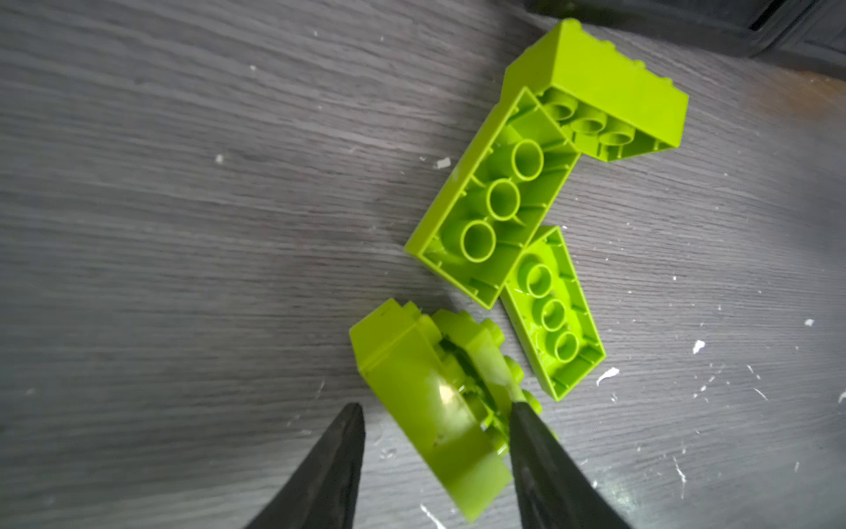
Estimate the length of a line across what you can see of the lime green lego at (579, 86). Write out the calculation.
Physical size ~ 6.7 cm
Endpoints: (524, 51), (675, 147)
Apparent size = sqrt((675 - 524)**2 + (147 - 51)**2) = 179 px
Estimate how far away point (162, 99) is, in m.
0.083
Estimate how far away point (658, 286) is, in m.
0.163
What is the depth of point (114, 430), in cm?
8.6
